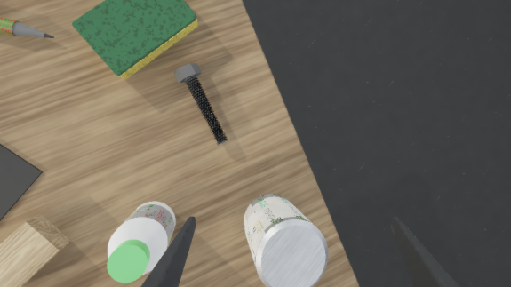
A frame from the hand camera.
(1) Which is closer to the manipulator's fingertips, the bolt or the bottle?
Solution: The bottle.
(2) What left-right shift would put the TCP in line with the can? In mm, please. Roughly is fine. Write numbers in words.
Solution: Left three millimetres.
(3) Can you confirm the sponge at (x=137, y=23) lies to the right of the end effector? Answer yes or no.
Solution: No.
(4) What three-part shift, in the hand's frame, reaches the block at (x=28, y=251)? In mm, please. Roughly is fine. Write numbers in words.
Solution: Left two hundred fifty-five millimetres, down one hundred twenty-six millimetres and forward one hundred eighteen millimetres.
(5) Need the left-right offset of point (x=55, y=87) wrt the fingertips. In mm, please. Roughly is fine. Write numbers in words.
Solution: Left two hundred fifty-two millimetres.
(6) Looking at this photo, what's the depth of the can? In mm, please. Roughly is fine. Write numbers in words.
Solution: Two hundred seventy-six millimetres.
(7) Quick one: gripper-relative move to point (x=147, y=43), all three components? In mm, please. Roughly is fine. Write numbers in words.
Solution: Left one hundred forty-seven millimetres, up sixty-four millimetres and forward two hundred fourteen millimetres.
